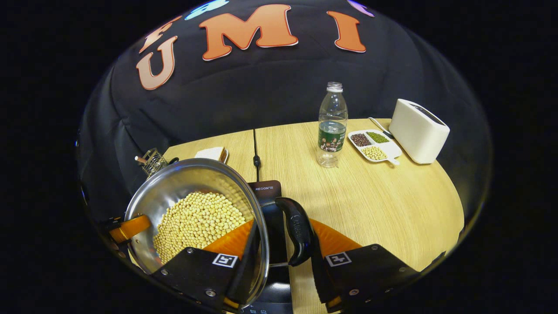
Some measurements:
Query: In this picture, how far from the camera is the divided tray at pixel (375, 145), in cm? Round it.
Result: Roughly 37 cm from the viewpoint.
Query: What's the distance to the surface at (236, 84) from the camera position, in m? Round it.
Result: I'd say 0.45 m.
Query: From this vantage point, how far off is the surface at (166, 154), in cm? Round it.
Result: The surface at (166, 154) sits about 50 cm away.
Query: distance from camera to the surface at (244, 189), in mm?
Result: It's about 153 mm away.
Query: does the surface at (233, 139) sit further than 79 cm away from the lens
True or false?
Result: False
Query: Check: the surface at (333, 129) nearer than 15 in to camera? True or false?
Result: True
